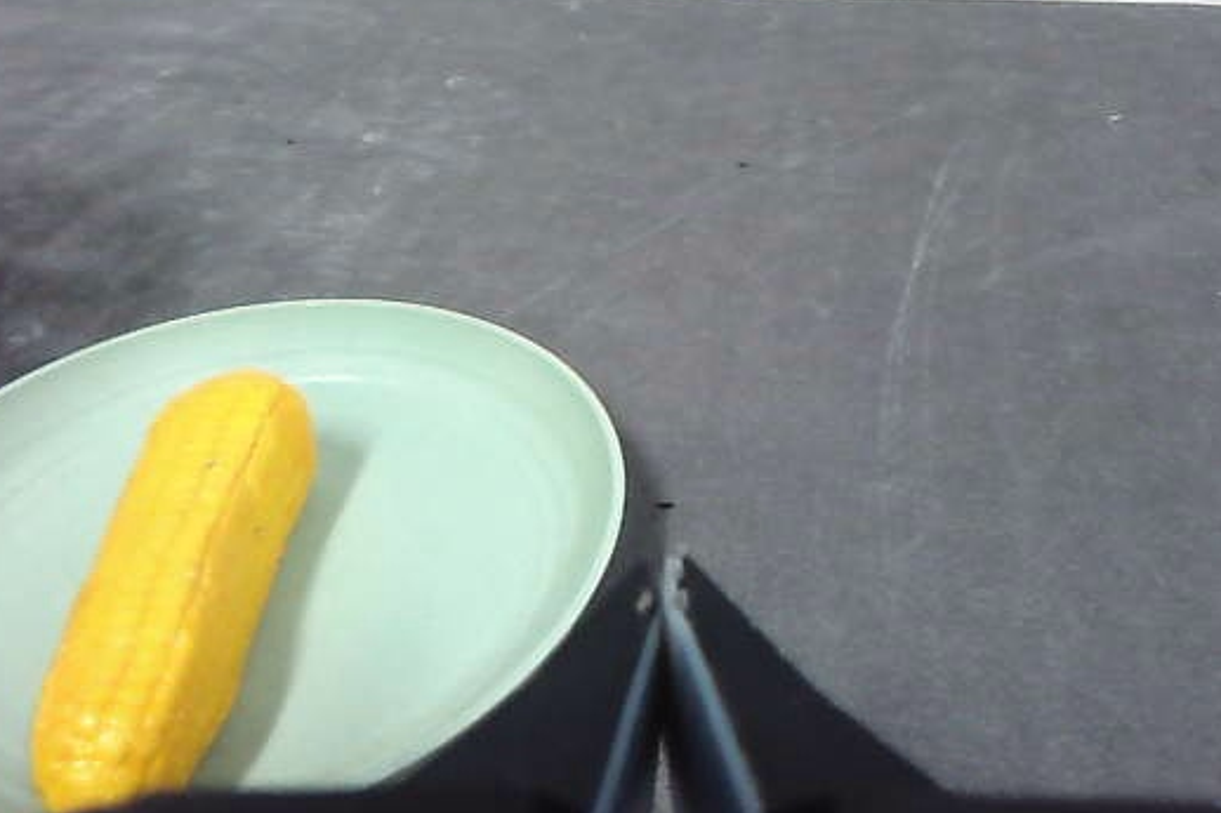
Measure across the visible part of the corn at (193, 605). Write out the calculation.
Actual size ~ 3.9 cm
Endpoints: (93, 566), (254, 629)
Apparent size = sqrt((254 - 93)**2 + (629 - 566)**2) = 173 px
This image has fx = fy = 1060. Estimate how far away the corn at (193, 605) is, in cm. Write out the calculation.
Depth = focal length * actual size / apparent size = 1060 * 3.9 / 173 = 23.9 cm
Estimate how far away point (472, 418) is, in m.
0.336
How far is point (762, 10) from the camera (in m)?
0.713
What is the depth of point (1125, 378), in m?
0.368
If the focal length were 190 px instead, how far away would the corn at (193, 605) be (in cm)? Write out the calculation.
Depth = focal length * actual size / apparent size = 190 * 3.9 / 173 = 4.3 cm
